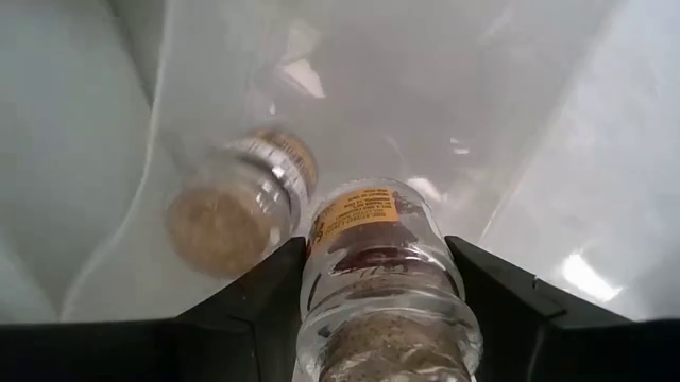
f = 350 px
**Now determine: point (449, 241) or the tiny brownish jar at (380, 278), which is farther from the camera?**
Point (449, 241) is further.

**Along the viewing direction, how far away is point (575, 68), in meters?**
Approximately 0.127 meters.

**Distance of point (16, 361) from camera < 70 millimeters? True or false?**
true

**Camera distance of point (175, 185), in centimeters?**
It's 15.6 centimeters away.

